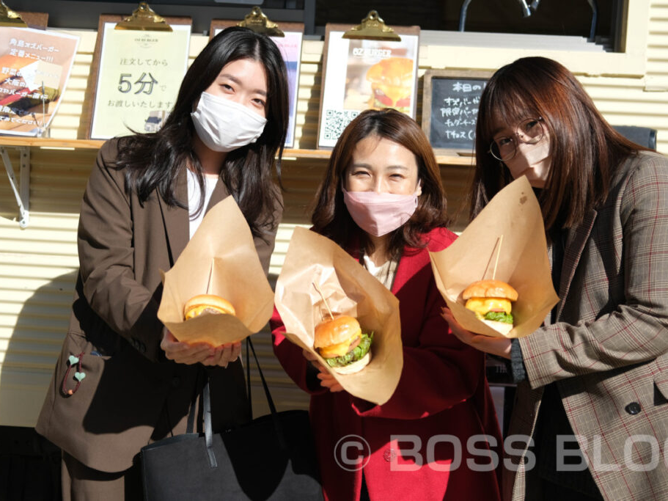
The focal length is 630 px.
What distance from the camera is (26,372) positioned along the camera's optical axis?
13.3 ft

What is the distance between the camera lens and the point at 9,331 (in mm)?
4079

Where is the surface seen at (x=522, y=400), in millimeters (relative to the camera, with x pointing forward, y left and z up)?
(2276, -682, -544)

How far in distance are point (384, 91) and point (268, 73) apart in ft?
3.88

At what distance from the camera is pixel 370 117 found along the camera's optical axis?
260 centimetres

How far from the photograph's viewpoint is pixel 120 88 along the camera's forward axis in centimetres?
387

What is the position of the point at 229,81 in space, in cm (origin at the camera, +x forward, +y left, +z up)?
(267, 44, 71)

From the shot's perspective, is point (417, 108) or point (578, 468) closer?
point (578, 468)

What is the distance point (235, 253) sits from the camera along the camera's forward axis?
2390mm

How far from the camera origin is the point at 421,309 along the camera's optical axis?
241 centimetres

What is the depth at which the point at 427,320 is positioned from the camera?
2410 mm

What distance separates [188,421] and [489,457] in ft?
3.83

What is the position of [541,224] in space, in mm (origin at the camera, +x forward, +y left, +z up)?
(2178, -719, 91)

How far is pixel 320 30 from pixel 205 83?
1636mm

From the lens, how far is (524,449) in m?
2.19

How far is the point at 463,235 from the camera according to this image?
2322mm

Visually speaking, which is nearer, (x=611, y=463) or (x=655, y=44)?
(x=611, y=463)

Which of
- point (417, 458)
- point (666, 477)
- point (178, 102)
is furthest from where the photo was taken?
point (178, 102)

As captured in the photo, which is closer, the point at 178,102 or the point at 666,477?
the point at 666,477

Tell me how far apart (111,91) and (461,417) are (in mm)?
2855

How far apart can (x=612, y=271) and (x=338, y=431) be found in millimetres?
1152

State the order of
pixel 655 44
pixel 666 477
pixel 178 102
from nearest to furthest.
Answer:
pixel 666 477 → pixel 178 102 → pixel 655 44

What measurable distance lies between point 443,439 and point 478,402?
23cm
